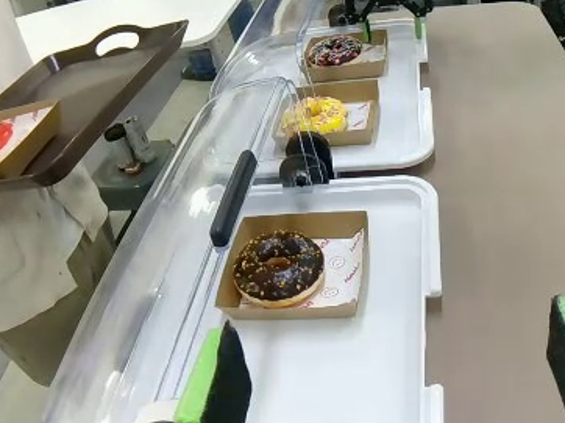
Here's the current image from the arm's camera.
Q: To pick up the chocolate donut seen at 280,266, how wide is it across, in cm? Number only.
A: 9.2
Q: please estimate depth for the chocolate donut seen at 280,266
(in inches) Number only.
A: 21.9
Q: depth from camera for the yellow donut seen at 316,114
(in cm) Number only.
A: 78.1
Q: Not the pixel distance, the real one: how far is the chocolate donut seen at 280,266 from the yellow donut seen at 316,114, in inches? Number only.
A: 11.1
